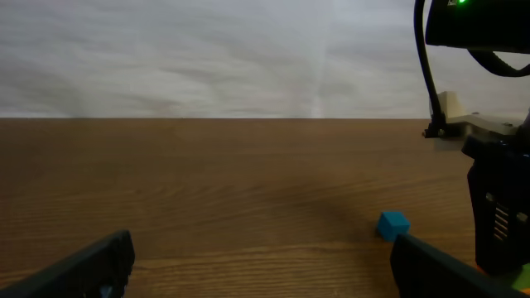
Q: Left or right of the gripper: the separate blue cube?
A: Right.
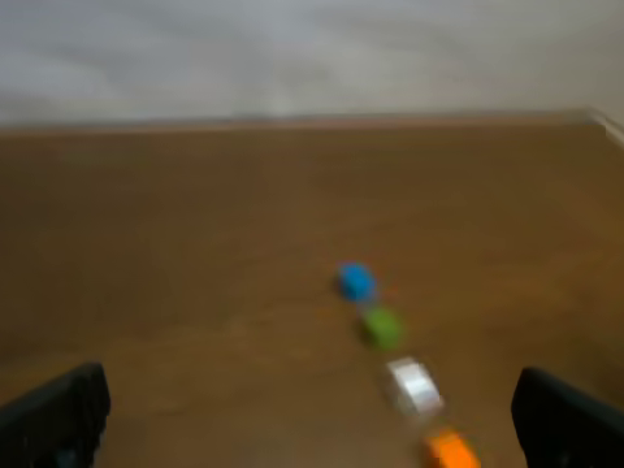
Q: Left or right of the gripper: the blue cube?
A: Right.
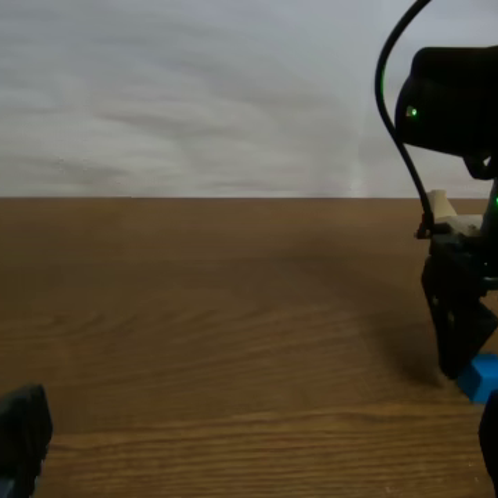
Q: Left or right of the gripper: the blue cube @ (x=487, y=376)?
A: Right.
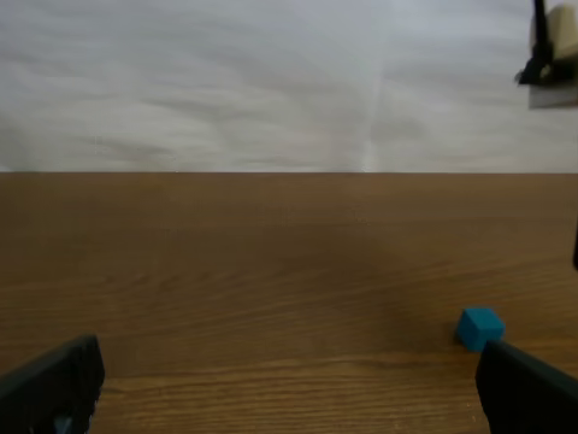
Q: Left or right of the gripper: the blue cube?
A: Right.
